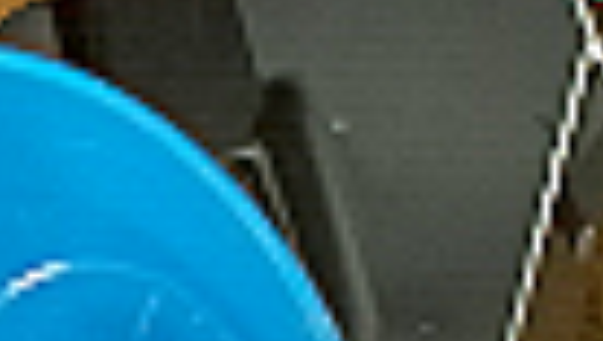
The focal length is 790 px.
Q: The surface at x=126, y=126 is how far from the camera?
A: It's roughly 13 cm from the lens.
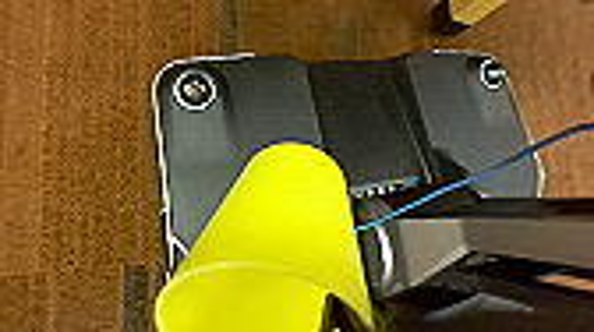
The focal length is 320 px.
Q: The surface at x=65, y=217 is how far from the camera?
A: It's roughly 62 cm from the lens.
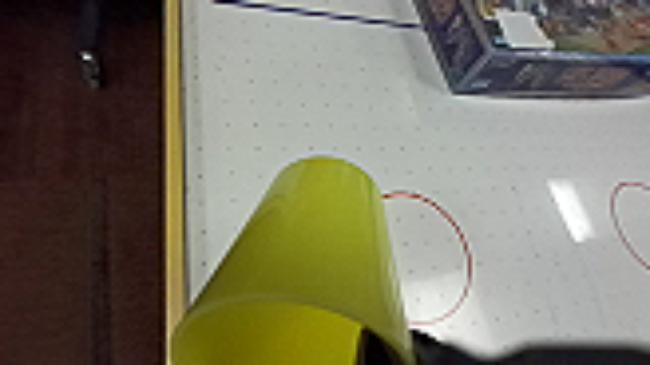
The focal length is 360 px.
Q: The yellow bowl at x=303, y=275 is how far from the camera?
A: It's roughly 11 cm from the lens.
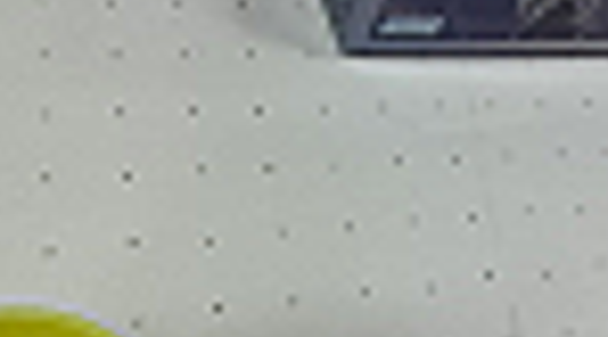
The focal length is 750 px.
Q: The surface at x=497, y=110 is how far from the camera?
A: It's roughly 32 cm from the lens.
